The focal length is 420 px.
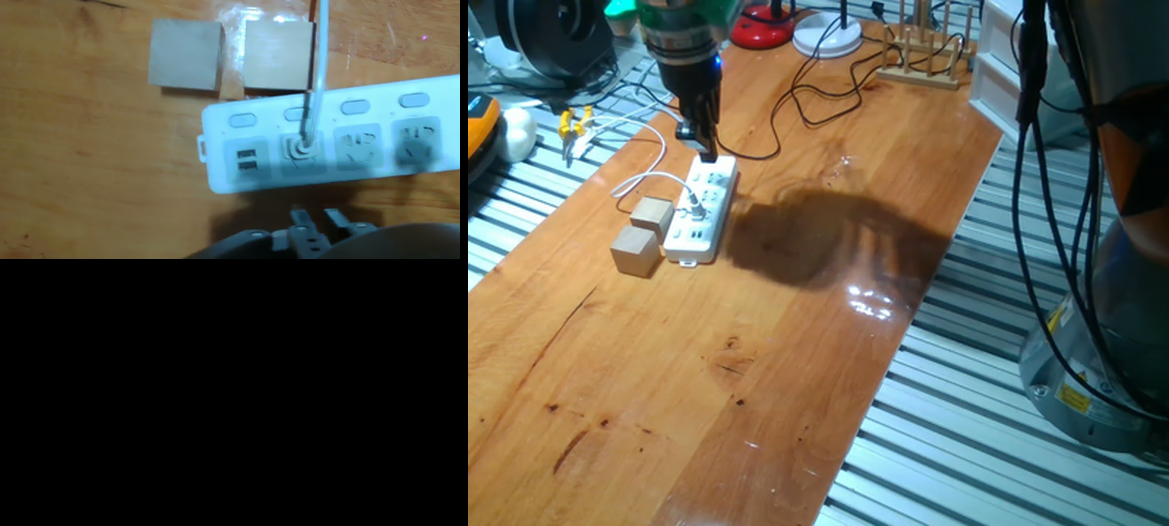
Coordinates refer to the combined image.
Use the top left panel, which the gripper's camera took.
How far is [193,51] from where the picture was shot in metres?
0.298

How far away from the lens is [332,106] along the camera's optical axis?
0.310 meters

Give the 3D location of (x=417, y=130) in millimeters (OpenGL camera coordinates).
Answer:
(137, 0, -307)

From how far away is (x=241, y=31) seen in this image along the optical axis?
346 mm

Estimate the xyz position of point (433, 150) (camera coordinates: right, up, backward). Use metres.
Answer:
(0.149, -0.015, -0.308)

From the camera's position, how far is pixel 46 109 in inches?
14.22

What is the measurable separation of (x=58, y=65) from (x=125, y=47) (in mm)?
58

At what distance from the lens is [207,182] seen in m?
0.354

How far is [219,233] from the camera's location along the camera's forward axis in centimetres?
35.6

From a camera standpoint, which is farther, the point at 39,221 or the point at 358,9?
the point at 39,221

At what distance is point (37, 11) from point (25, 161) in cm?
12.6

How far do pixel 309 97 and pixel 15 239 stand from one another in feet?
0.896

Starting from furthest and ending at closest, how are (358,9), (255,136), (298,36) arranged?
(358,9)
(255,136)
(298,36)

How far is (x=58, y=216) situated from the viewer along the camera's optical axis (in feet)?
1.198

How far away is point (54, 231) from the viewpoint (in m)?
0.366

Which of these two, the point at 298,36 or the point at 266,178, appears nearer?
the point at 298,36

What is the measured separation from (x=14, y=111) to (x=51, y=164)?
0.054 meters

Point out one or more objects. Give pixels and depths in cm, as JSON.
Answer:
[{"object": "small white plug", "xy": [298, 147], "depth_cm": 31.1}]
